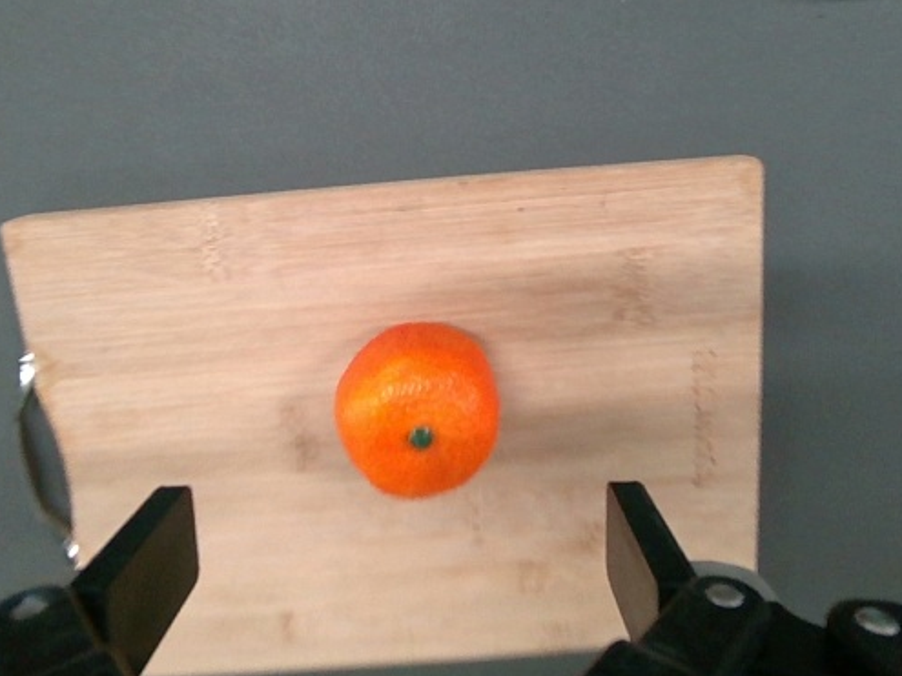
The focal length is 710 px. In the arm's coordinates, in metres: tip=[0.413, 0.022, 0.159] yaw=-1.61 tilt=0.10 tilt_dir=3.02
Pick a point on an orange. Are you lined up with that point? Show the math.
Orange: at (416, 410)
Where the gripper would land: (423, 373)
Offset right in the image ~ -0.002 m
Offset up in the image ~ -0.013 m
Image right, in the arm's axes = (cos(yaw), sin(yaw)) = (cos(-1.61), sin(-1.61)) = (-0.039, -0.999)
Image up, in the arm's axes = (-sin(yaw), cos(yaw)) = (0.999, -0.039)
Move = offset right * image right + offset up * image up = -0.002 * (-0.039, -0.999) + (-0.013) * (0.999, -0.039) = (-0.013, 0.003) m
Target = tip + move = (0.413, 0.022) + (-0.013, 0.003) = (0.400, 0.025) m
Distance to move = sqrt((-0.013)**2 + 0.003**2) = 0.013 m
Lined up (within 0.02 m)? 0.013 < 0.02, so yes
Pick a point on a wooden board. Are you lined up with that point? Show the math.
Wooden board: at (194, 328)
Where the gripper would land: (423, 373)
Offset right in the image ~ -0.105 m
Offset up in the image ~ 0.005 m
Image right, in the arm's axes = (cos(yaw), sin(yaw)) = (cos(-1.61), sin(-1.61)) = (-0.039, -0.999)
Image up, in the arm's axes = (-sin(yaw), cos(yaw)) = (0.999, -0.039)
Move = offset right * image right + offset up * image up = -0.105 * (-0.039, -0.999) + 0.005 * (0.999, -0.039) = (0.009, 0.105) m
Target = tip + move = (0.413, 0.022) + (0.009, 0.105) = (0.422, 0.127) m
Distance to move = sqrt(0.009**2 + 0.105**2) = 0.105 m
Lined up (within 0.02 m)? 0.105 >= 0.02, so no
